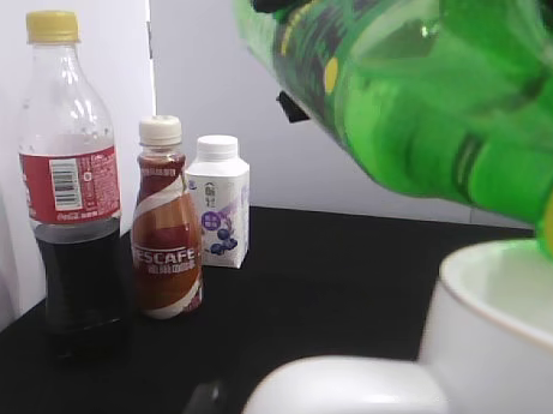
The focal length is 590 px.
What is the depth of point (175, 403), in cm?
35.0
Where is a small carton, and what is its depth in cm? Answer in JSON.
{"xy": [217, 198], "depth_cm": 51.4}
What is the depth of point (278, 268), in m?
0.532
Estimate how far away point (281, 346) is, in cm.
40.9
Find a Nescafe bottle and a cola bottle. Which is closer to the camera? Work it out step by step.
Nescafe bottle: pixel (164, 228), depth ~ 42.7 cm
Cola bottle: pixel (72, 204), depth ~ 35.5 cm
Compare the depths: 35.5 < 42.7
Answer: cola bottle
